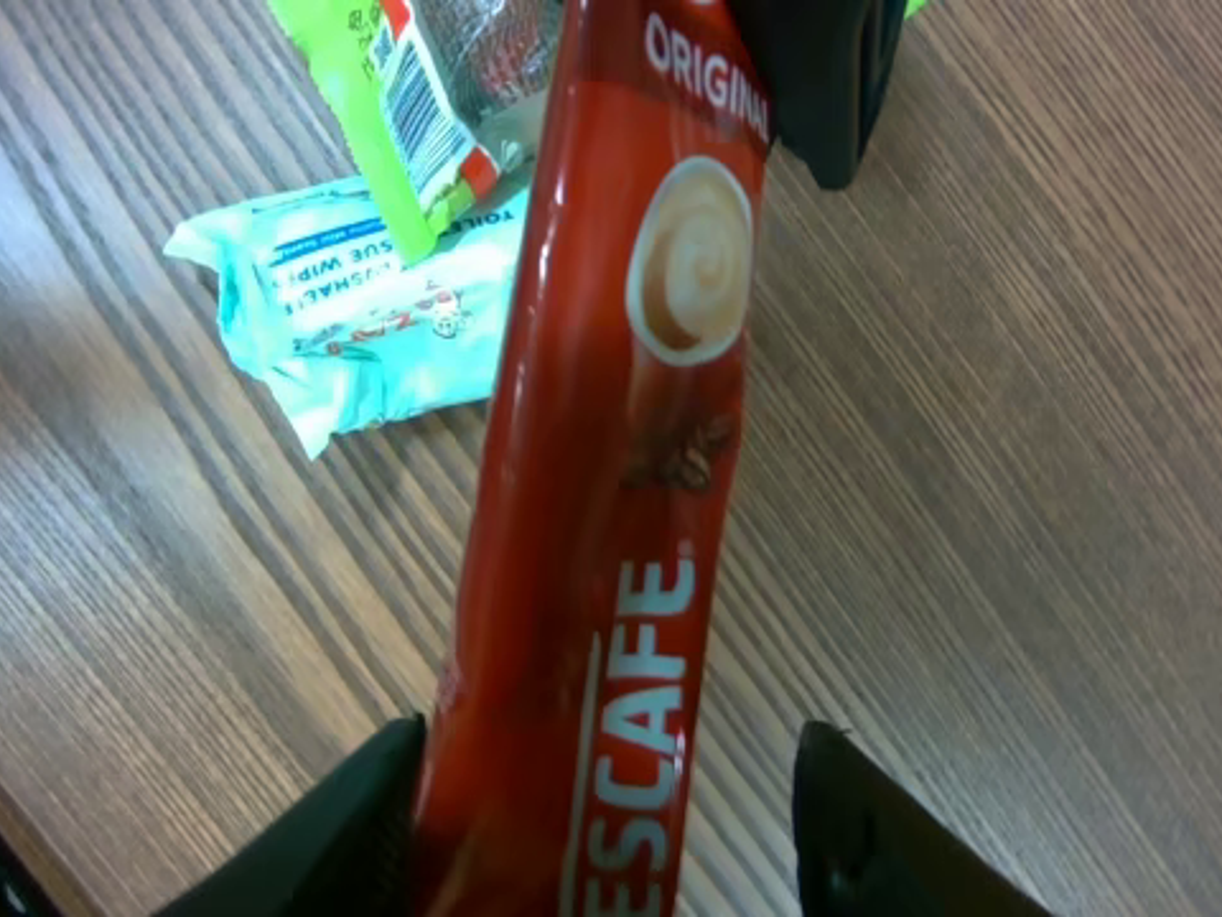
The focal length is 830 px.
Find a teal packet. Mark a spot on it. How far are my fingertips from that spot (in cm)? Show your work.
Where the fingertips would meet: at (608, 759), depth ≈ 9.5 cm
Teal packet: at (367, 334), depth ≈ 19.7 cm
Forward = object depth - fingertip depth = 19.7 - 9.5 = 10.2 cm
Right of the fingertips ≈ -5.8 cm
Down from the fingertips ≈ -6.4 cm
Straight-line distance = sqrt(forward^2 + right^2 + down^2) = sqrt(10.2^2 + (-5.8)^2 + (-6.4)^2) = 13.4 cm
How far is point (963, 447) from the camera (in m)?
0.24
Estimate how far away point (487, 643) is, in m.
0.07
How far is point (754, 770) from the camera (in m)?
0.24
